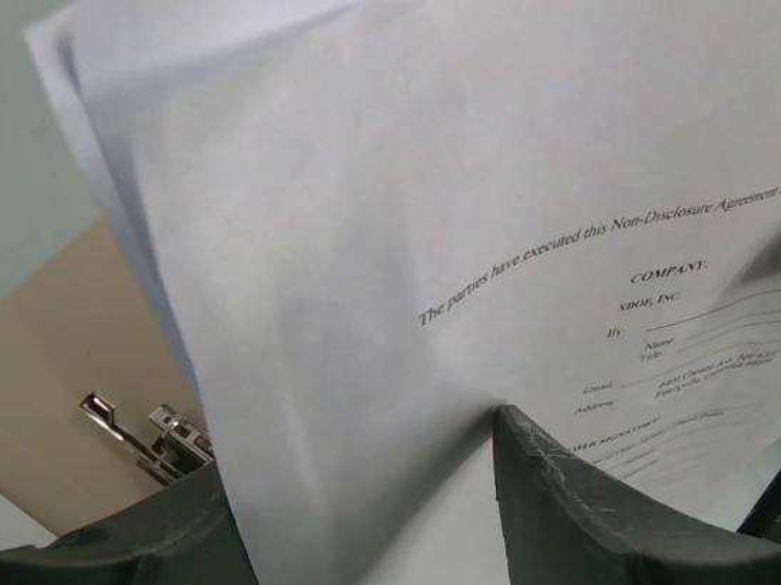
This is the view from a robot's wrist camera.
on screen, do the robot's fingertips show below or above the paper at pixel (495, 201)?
below
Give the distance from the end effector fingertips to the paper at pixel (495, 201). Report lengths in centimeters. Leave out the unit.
6.6
